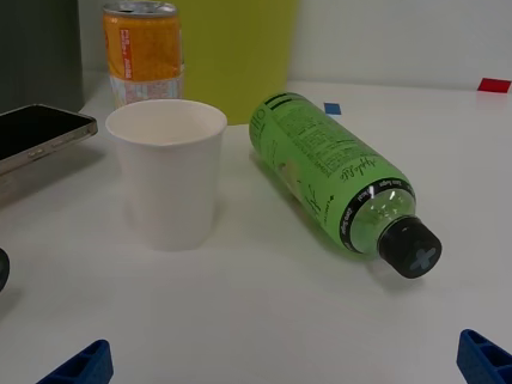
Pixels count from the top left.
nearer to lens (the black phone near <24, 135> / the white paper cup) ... the white paper cup
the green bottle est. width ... 6.1 cm
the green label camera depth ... 31.5 cm
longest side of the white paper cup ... 9.6 cm
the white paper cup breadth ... 5.9 cm
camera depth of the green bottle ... 28.5 cm
